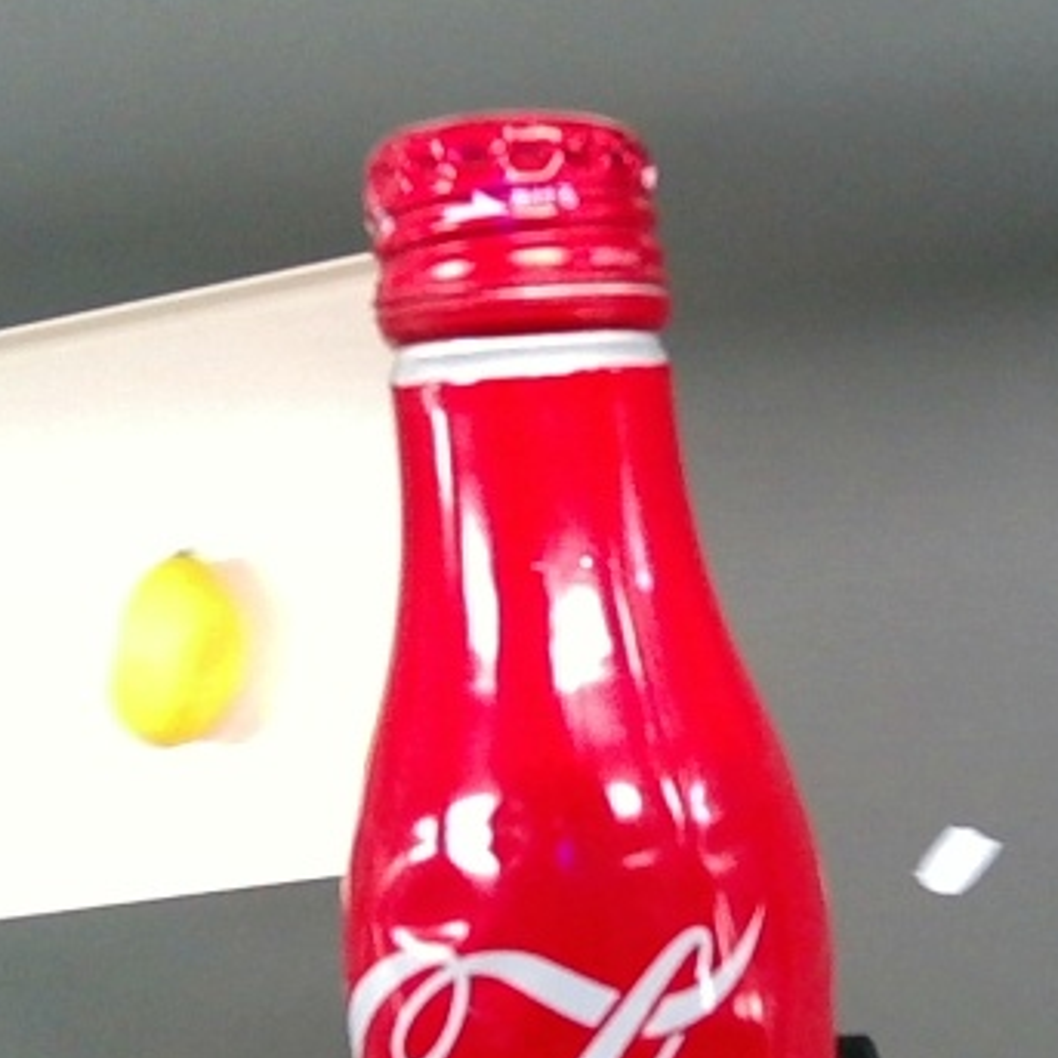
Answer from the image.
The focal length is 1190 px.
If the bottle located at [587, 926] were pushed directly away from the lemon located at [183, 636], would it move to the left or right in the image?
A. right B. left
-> A
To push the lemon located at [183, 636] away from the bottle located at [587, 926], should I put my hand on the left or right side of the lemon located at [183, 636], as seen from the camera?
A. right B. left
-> A
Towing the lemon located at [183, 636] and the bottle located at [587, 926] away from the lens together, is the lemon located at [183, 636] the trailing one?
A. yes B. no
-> B
